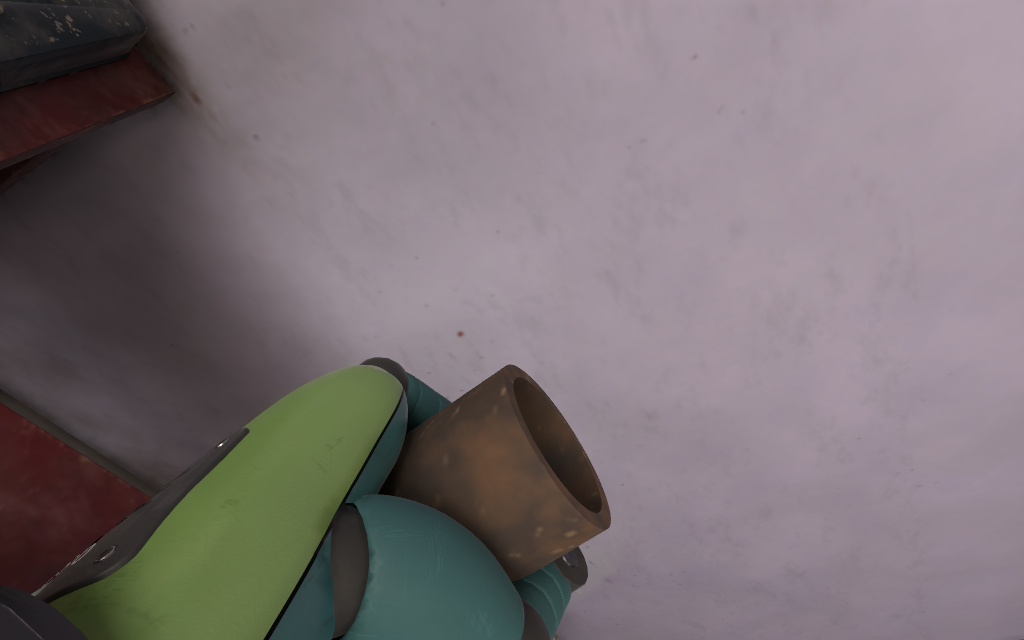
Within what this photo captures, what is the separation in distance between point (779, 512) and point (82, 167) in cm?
133.8

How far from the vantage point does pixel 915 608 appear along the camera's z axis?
49.26 inches

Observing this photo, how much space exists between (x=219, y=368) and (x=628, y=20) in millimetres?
832

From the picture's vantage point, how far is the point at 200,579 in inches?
2.65

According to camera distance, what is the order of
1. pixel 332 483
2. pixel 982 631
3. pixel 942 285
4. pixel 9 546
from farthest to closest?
pixel 982 631 > pixel 942 285 > pixel 9 546 > pixel 332 483

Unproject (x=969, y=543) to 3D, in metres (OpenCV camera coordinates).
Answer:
(0.985, 0.481, 1.064)

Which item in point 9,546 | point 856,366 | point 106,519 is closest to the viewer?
point 9,546

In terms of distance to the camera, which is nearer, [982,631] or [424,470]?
[424,470]

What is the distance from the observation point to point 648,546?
1146 mm

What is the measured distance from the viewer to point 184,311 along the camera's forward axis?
0.797 m

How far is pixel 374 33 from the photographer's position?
540 mm

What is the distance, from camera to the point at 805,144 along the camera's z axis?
0.584 m

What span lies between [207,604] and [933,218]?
0.825 meters

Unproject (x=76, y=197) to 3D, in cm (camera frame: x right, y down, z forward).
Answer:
(-60.2, -16.9, 68.3)

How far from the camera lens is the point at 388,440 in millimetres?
114

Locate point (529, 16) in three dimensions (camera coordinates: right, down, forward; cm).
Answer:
(1.9, -32.1, 52.2)

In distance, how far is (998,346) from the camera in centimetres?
74.5

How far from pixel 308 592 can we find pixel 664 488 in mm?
1038

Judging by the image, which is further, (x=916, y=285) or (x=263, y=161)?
(x=916, y=285)

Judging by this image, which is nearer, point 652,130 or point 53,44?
point 53,44

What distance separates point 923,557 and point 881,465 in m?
0.391

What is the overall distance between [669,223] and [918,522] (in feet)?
3.019

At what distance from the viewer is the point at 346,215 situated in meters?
0.676
